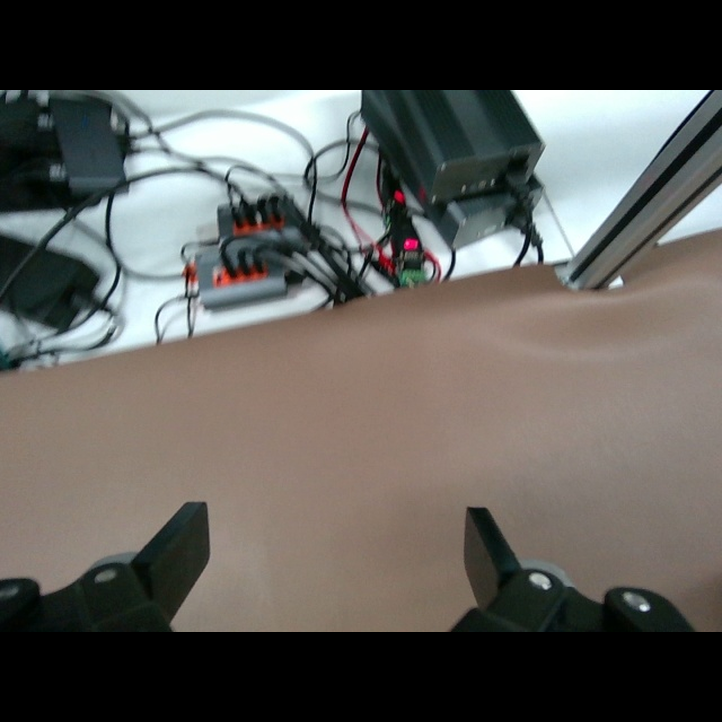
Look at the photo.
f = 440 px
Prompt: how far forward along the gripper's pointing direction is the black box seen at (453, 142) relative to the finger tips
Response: 30.6 centimeters

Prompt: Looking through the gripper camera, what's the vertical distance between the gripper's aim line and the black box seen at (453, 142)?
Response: 26.5 centimeters up

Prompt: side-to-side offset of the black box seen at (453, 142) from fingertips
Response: 10.0 centimeters to the right

